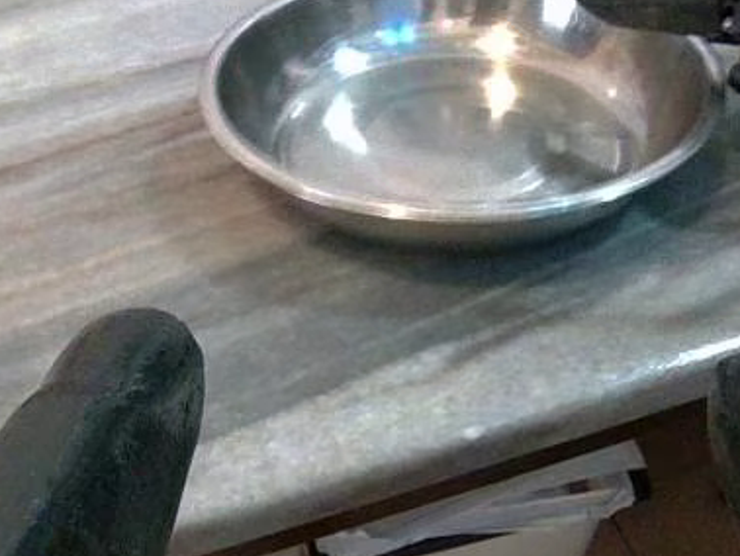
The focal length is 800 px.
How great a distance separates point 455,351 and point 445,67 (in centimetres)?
13.1

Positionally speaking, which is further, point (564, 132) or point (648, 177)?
point (564, 132)

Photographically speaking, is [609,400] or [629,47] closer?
[609,400]

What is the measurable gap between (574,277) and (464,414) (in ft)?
0.181

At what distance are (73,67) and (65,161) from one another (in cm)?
6.4

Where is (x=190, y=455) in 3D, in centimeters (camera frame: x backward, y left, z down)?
(-9.5, 2.1, 2.1)

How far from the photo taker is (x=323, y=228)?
233mm

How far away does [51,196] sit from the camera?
0.252 meters

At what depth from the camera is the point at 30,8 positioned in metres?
0.352

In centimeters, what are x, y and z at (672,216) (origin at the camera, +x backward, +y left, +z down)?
(-22.6, -8.7, -1.8)

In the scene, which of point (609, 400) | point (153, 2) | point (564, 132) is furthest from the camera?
point (153, 2)

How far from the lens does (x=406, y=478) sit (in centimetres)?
17.5

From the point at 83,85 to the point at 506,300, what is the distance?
0.184 m

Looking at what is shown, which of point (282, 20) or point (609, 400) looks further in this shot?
point (282, 20)

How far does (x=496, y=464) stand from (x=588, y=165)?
108 millimetres

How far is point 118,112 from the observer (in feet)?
0.933

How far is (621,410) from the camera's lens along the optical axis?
184 millimetres

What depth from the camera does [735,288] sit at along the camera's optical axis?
0.205 metres

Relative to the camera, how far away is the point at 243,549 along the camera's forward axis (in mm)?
171

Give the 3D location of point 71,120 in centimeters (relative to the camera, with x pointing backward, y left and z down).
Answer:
(-28.2, 10.3, -5.4)

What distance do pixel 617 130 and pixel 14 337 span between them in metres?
0.189

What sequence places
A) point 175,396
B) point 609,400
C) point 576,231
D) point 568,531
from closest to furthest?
point 175,396 → point 609,400 → point 576,231 → point 568,531

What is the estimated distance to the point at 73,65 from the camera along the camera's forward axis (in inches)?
12.28
